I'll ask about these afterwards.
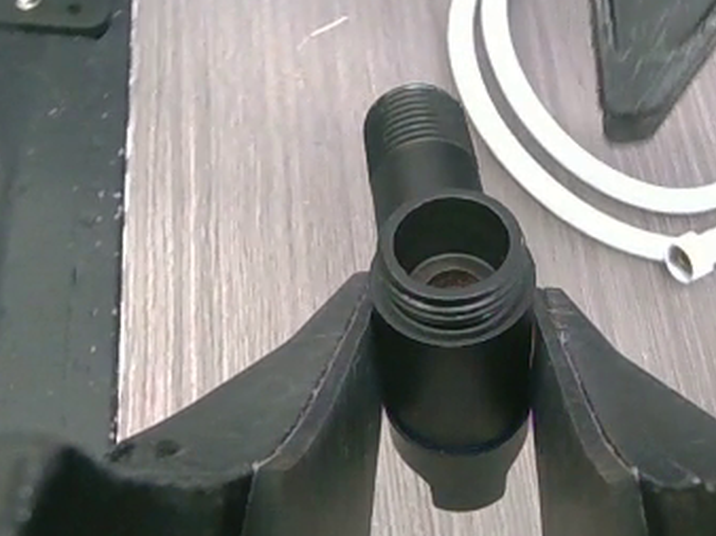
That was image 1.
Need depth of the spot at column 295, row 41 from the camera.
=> The depth is 441 mm.
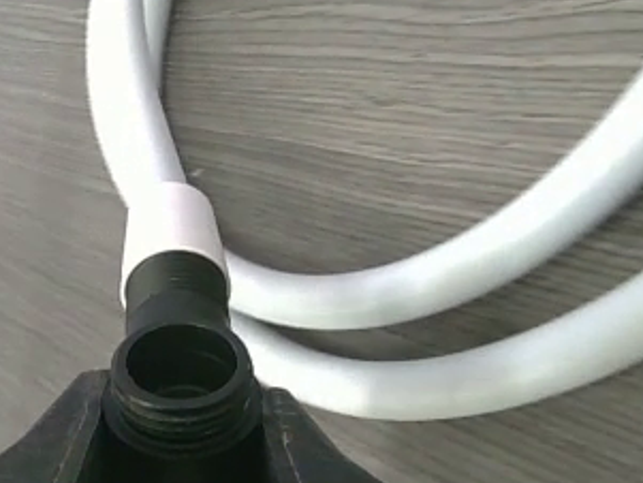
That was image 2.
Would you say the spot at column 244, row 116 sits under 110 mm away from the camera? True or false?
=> False.
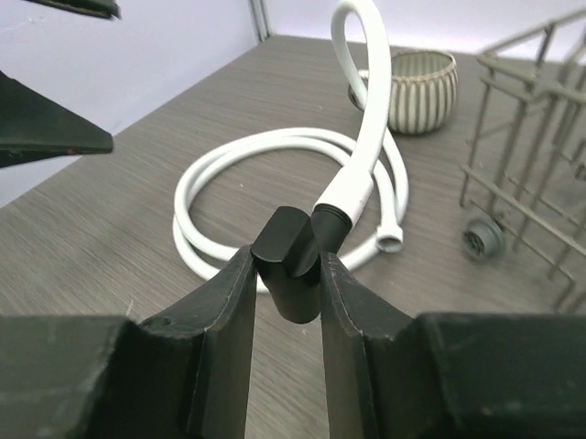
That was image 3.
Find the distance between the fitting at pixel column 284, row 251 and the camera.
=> It's 133 mm away.
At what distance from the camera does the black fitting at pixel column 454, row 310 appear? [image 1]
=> Estimated at 118 mm.
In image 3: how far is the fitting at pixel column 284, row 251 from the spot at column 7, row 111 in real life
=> I'd say 191 mm.
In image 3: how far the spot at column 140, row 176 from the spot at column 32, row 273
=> About 171 mm.
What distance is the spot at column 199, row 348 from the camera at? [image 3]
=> Somewhere near 54 mm.
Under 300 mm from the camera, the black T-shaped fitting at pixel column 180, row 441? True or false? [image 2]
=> True.
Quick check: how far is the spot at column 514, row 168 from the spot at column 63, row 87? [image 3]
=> Somewhere around 647 mm.
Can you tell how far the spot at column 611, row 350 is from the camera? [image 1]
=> The depth is 103 mm.
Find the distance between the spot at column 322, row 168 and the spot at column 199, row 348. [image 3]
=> Roughly 386 mm.
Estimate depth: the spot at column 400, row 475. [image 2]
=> Maybe 203 mm.
